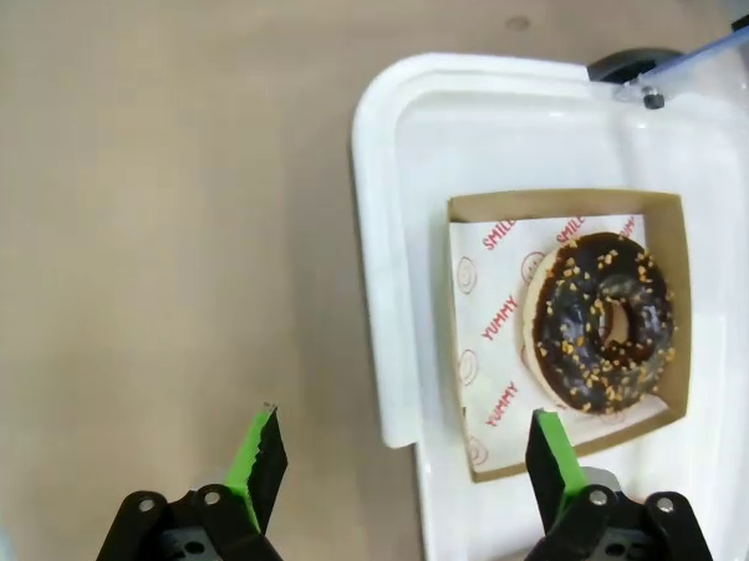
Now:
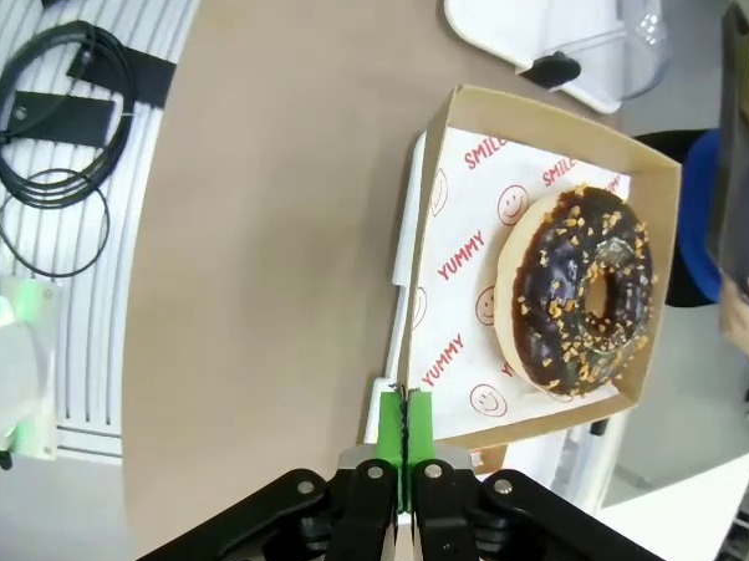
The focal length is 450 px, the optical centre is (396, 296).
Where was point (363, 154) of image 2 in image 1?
[253, 192]
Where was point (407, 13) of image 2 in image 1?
out of view
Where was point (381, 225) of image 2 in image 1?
[336, 326]
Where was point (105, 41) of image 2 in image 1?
out of view
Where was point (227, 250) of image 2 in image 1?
[80, 447]
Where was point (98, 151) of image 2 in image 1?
out of view
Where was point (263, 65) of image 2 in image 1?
[42, 110]
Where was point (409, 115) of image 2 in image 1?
[331, 76]
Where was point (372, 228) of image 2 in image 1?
[319, 337]
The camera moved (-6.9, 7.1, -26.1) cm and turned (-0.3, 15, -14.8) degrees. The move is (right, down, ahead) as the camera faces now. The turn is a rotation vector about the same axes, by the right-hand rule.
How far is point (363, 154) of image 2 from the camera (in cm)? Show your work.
Match in image 1: (253, 192)
Lens distortion: small
With the camera's turn undone = (253, 192) rotated by (0.3, -15, 14.8) degrees = (147, 123)
Parallax in x = 147 − 363 = -216 px
Pixels from centre = 147 − 396 = -249 px
Depth = (focal length × move right − pixels from centre × move ahead) ÷ parallax = (450 × (-6.9) − (-249) × (-26.1)) ÷ (-216) = (-3105 − 6498.9) ÷ (-216) = -9603.9 ÷ (-216) = 44.5 cm
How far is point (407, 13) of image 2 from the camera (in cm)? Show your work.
Match in image 1: out of view, so can't triangulate
Depth ≈ 43.4 cm
